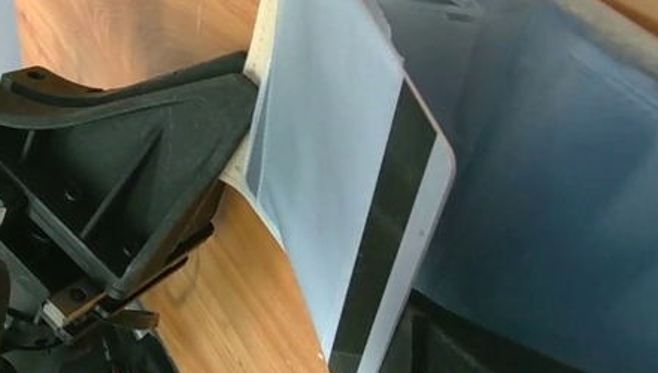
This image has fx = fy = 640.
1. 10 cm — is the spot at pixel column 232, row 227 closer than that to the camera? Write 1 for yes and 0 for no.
0
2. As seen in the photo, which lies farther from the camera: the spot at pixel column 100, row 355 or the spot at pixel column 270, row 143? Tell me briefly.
The spot at pixel column 100, row 355, by depth.
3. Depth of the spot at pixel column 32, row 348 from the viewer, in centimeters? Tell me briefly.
25.6 cm.
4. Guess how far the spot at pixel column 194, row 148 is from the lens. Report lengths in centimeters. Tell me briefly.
Maybe 19.8 cm.
